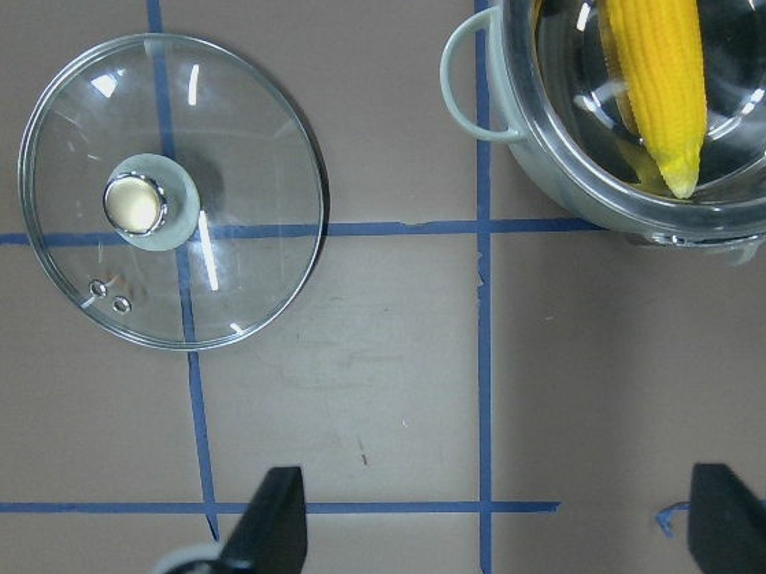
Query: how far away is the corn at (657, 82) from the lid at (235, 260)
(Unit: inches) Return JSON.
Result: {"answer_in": 13.0}
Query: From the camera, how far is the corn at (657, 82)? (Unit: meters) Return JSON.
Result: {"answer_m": 0.379}
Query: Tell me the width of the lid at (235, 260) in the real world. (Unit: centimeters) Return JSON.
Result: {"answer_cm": 23.9}
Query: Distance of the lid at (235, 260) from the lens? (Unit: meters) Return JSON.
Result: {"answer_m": 0.503}
